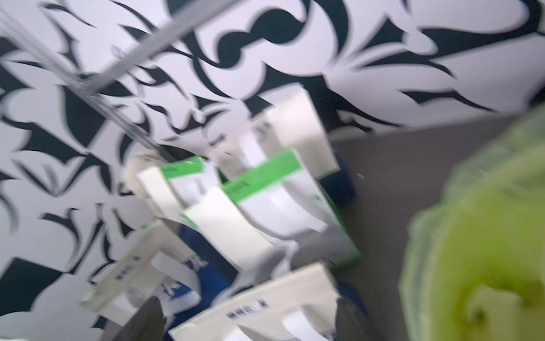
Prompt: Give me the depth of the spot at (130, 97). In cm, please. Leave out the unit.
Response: 73.4

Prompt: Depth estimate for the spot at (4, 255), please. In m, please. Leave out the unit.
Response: 0.589

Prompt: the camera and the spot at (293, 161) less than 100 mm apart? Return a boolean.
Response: false

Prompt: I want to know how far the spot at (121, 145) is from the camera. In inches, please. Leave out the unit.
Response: 33.8

